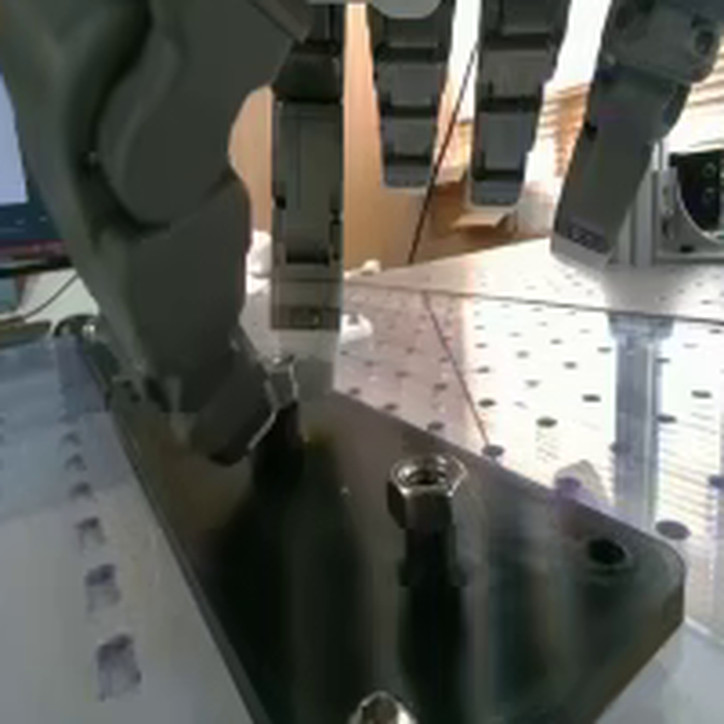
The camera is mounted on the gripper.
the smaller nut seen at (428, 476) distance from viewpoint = 8.9 cm.
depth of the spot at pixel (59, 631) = 9.8 cm.
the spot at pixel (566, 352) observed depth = 21.7 cm.
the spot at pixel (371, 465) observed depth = 12.7 cm.
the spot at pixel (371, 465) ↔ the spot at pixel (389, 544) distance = 3.1 cm.
